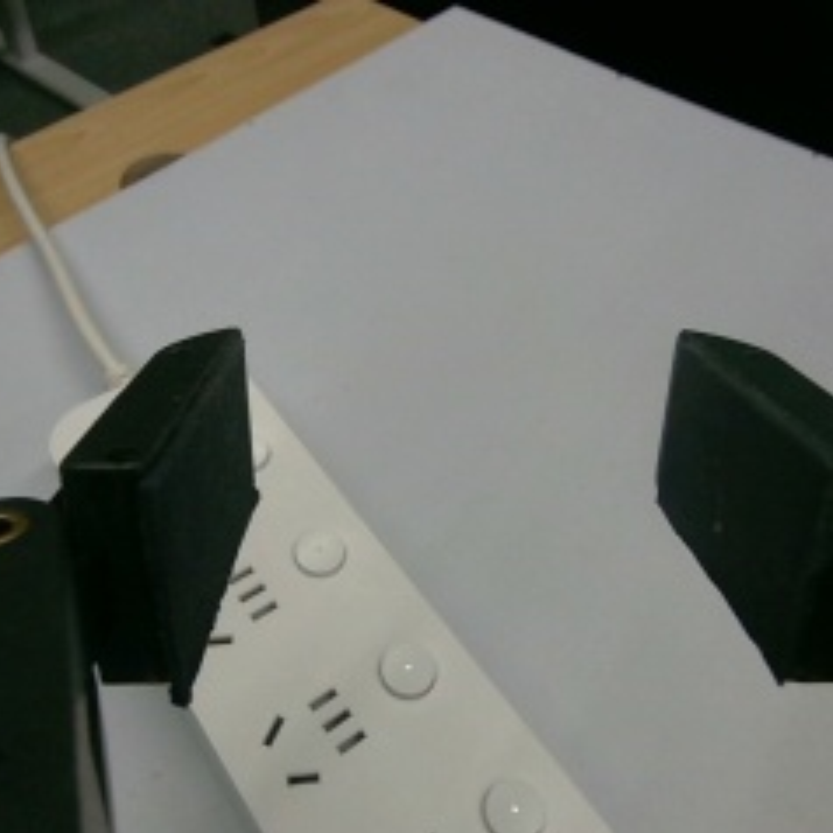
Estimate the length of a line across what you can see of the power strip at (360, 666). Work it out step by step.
Real span ≈ 6.6 cm
Opposite edges: (228, 773), (433, 609)
Apparent span = √((433 - 228)² + (773 - 609)²) = 263 px
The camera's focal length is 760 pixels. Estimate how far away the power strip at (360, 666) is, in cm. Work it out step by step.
Distance from the camera = focal length · real span / apparent span = 760 · 6.6 / 263 = 19.1 cm
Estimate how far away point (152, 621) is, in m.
0.08
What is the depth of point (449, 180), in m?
0.39
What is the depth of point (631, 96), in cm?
45.5
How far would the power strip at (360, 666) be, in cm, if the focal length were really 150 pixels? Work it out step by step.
Distance from the camera = focal length · real span / apparent span = 150 · 6.6 / 263 = 3.8 cm
